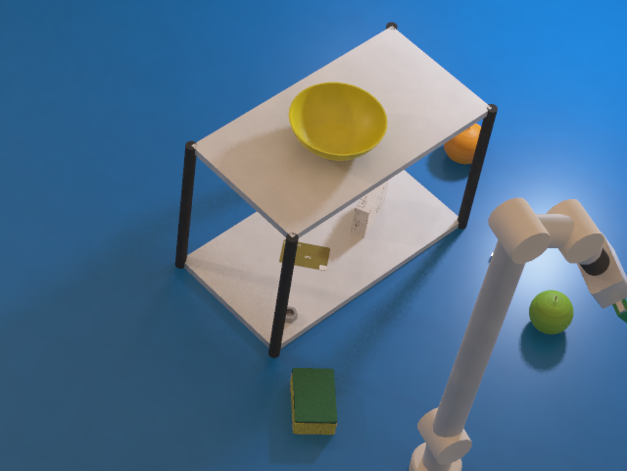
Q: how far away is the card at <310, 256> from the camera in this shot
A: 3.52m
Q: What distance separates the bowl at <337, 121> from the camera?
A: 3.32m
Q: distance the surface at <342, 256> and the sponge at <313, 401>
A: 0.34m
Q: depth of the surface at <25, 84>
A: 3.73m
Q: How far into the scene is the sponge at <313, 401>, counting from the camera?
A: 3.29m
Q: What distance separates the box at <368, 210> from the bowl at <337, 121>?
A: 0.25m
